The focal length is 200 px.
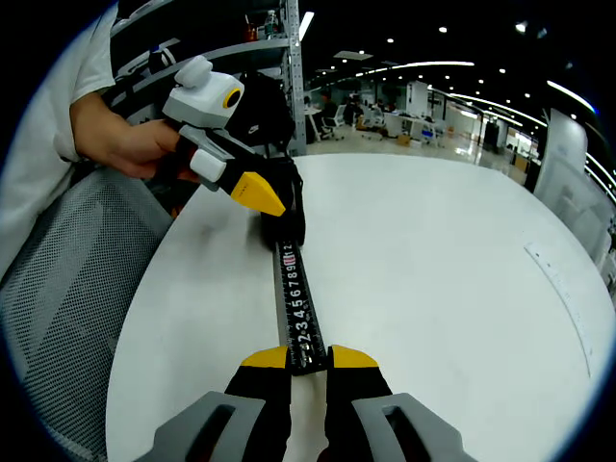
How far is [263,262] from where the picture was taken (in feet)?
0.727

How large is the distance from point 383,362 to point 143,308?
24.7cm

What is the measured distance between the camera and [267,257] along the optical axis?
22.8cm

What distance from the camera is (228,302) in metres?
0.179

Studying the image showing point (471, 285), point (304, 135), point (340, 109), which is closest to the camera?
point (471, 285)

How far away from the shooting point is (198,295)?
18.5 centimetres

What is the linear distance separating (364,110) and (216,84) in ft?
17.768

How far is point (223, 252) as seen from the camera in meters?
0.237

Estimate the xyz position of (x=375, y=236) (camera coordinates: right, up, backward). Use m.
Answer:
(0.080, 0.009, -0.247)

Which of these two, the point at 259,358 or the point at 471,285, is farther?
the point at 471,285

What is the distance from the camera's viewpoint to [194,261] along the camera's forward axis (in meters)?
0.226

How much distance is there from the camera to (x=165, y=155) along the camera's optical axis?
168 millimetres

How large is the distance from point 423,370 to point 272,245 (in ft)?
0.647

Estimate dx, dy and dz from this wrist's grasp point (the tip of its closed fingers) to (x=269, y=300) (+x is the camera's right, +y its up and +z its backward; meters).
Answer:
(-0.043, 0.009, -0.055)

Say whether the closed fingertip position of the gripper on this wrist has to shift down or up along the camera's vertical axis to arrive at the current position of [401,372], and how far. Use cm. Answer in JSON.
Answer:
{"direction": "down", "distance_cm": 3.4}

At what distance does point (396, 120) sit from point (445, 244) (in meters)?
4.951

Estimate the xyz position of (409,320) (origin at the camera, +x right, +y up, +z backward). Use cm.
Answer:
(8.4, -6.7, -15.2)

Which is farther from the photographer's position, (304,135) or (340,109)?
(340,109)

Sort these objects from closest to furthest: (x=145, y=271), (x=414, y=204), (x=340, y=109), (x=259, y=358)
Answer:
(x=259, y=358) < (x=145, y=271) < (x=414, y=204) < (x=340, y=109)

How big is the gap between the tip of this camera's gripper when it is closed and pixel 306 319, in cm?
1.5

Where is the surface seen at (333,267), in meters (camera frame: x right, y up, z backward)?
(0.023, -0.025, -0.211)

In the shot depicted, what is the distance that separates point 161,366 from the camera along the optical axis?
11.8 centimetres

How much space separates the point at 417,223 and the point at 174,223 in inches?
15.55

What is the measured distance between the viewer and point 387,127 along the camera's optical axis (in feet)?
13.162

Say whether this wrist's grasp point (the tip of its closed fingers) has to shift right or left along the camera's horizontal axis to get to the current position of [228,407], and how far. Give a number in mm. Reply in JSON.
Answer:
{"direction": "left", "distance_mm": 31}

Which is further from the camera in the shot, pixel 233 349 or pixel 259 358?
pixel 233 349

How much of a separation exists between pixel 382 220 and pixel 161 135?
0.965 ft
